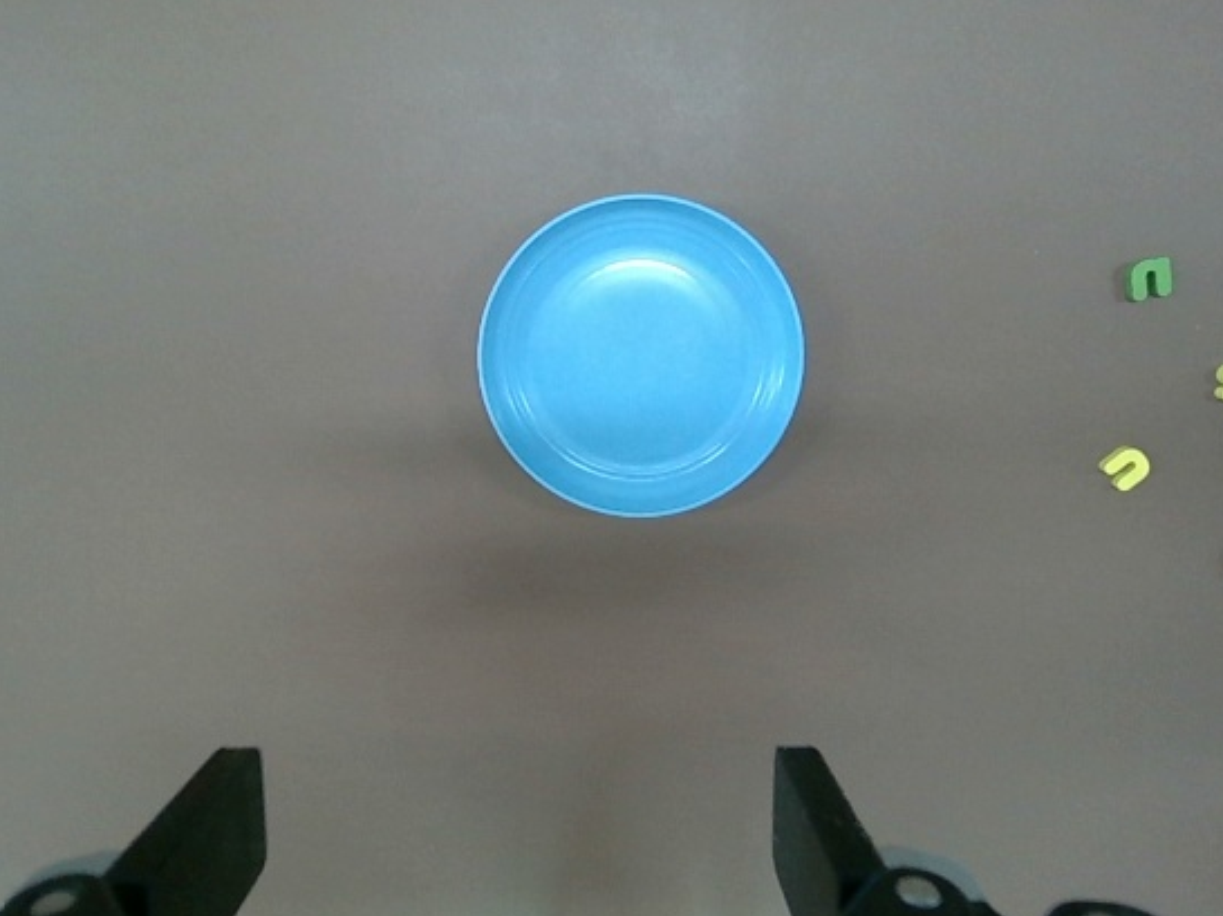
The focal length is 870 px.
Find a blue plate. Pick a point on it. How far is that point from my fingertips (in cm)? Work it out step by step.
Where the fingertips would meet: pixel (521, 765), depth: about 16.4 cm
Blue plate: pixel (641, 328), depth: about 54.2 cm
Forward = object depth - fingertip depth = 54.2 - 16.4 = 37.8 cm
Right of the fingertips: about 5.1 cm
Down from the fingertips: about -13.0 cm
Straight-line distance = sqrt(forward^2 + right^2 + down^2) = sqrt(37.8^2 + 5.1^2 + (-13.0)^2) = 40.3 cm
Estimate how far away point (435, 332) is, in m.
0.552
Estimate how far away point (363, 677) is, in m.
0.608
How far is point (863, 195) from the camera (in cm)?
52.2
